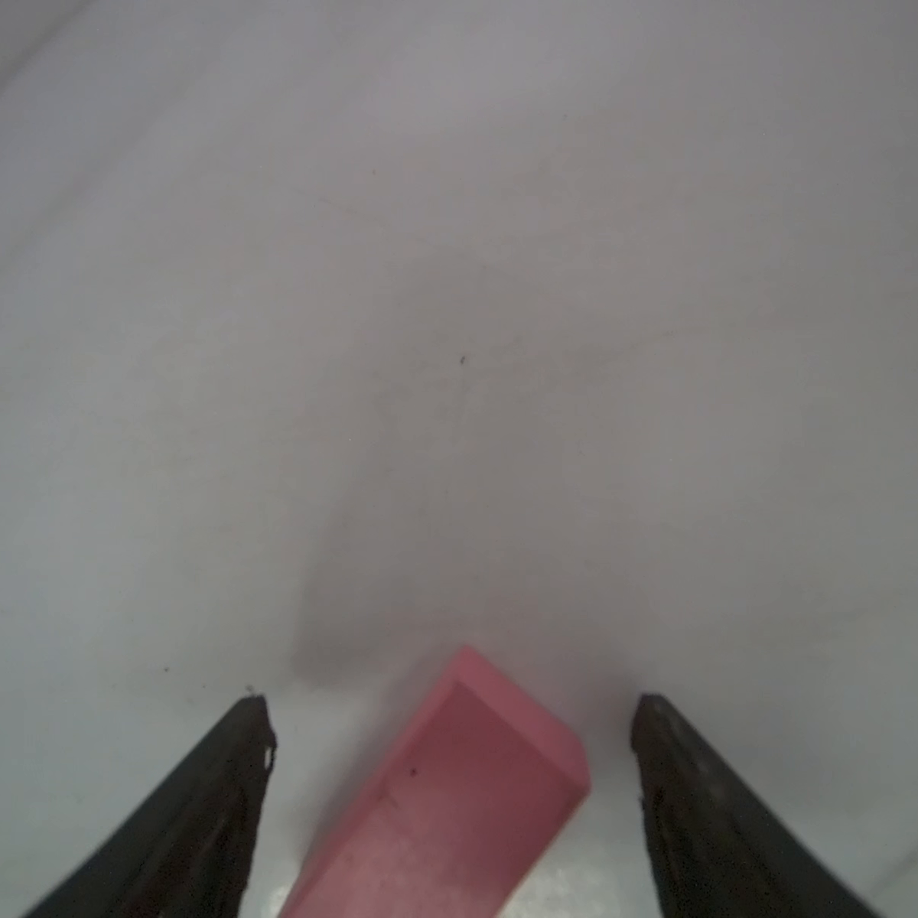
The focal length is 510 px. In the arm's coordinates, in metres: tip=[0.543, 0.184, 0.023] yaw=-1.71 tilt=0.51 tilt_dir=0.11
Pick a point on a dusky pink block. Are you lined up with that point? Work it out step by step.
Dusky pink block: pixel (467, 801)
Where the gripper would land: (449, 733)
Offset right in the image ≈ 0.004 m
Offset up in the image ≈ -0.008 m
Image right, in the arm's axes = (cos(yaw), sin(yaw)) = (cos(-1.71), sin(-1.71)) = (-0.139, -0.990)
Image up, in the arm's axes = (-sin(yaw), cos(yaw)) = (0.990, -0.139)
Move = offset right × image right + offset up × image up = 0.004 × (-0.139, -0.990) + (-0.008) × (0.990, -0.139) = (-0.008, -0.003) m
New position = tip + move = (0.543, 0.184) + (-0.008, -0.003) = (0.535, 0.181) m
Distance to move = √((-0.008)² + (-0.003)²) = 0.009 m
Lined up (within 0.02 m)? 0.009 < 0.02, so yes
